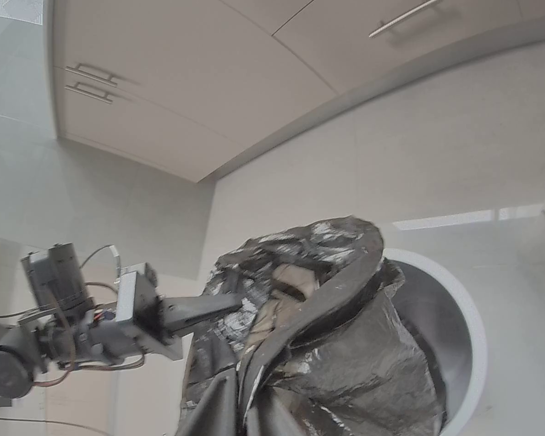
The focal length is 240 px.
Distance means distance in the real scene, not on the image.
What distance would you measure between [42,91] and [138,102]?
57.6 centimetres

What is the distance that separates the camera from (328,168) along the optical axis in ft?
2.21

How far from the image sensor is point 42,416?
1.04 metres

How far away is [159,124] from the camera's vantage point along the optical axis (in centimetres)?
70.5

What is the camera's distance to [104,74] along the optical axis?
0.48 m

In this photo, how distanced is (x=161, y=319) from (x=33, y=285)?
134 mm

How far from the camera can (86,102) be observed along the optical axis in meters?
0.56

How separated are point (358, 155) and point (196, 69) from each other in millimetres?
450

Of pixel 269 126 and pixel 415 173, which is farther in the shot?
pixel 269 126

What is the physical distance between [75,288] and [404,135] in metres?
0.66

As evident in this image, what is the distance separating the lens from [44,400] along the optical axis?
3.689ft

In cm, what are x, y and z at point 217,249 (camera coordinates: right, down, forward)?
(-23.3, 13.3, 99.0)

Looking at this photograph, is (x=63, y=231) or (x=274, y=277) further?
(x=63, y=231)

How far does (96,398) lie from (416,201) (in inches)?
108.37

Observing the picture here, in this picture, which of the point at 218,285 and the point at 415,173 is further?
the point at 415,173

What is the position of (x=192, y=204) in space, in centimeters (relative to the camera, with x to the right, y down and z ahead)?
(-37.3, -7.0, 107.8)

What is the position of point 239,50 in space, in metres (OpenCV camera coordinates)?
(-0.058, -0.363, 0.462)

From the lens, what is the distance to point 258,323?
0.17 meters

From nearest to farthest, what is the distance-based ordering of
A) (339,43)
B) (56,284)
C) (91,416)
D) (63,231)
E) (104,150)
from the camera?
(56,284) → (339,43) → (63,231) → (104,150) → (91,416)

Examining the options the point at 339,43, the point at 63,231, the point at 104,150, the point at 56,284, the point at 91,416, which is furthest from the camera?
the point at 91,416

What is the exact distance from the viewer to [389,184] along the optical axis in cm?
52.0

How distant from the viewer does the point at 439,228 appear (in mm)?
415

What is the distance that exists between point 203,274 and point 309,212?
60.2cm
